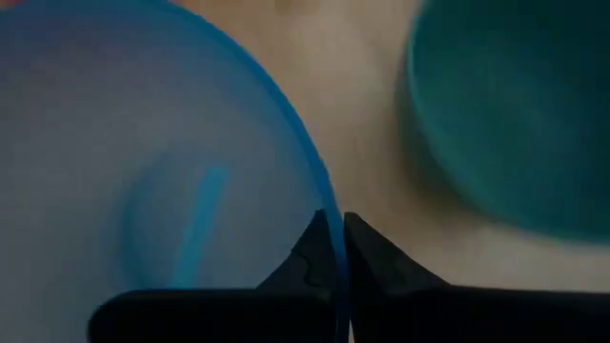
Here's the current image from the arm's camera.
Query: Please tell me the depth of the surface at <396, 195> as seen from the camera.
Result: approximately 8.1 inches
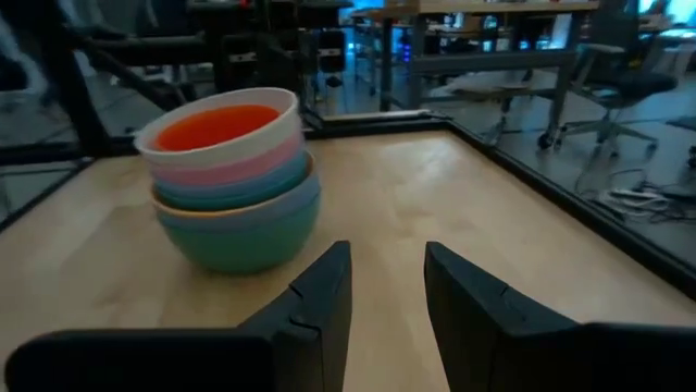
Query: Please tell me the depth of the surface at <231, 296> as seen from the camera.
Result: approximately 13.1 inches
